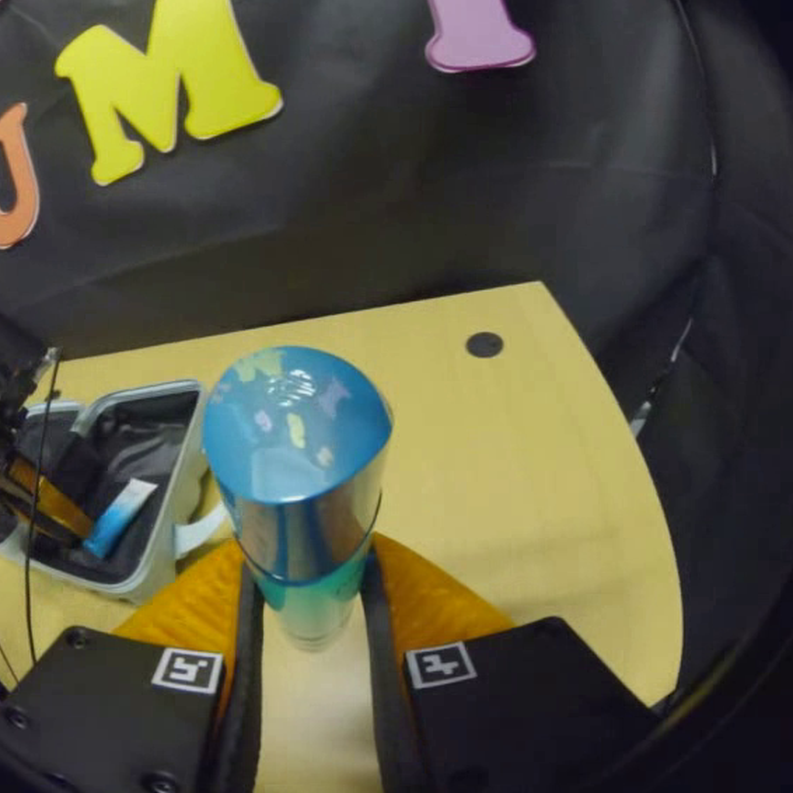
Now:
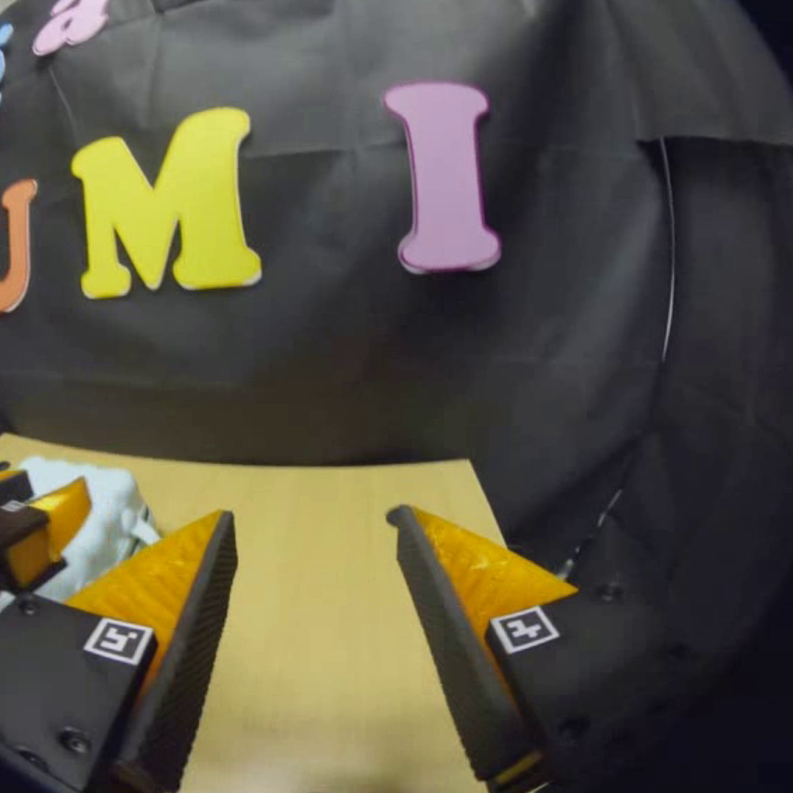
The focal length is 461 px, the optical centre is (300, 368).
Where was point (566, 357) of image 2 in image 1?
[620, 166]
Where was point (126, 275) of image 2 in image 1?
[137, 148]
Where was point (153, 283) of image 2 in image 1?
[167, 146]
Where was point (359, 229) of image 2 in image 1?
[377, 37]
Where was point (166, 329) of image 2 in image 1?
[190, 190]
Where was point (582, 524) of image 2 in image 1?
[657, 357]
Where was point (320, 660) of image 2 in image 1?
[427, 506]
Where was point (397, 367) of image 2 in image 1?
[447, 183]
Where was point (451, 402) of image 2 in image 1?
[511, 217]
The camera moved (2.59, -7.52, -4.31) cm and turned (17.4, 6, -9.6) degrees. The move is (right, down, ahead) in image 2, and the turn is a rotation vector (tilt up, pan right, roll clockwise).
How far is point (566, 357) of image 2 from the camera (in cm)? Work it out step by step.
Match in image 1: (620, 166)
Lens distortion: too large to triangulate
Depth by eye ≈ 70.5 cm
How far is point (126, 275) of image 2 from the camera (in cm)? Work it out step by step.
Match in image 1: (137, 148)
Lens distortion: too large to triangulate
Depth by eye ≈ 74.9 cm
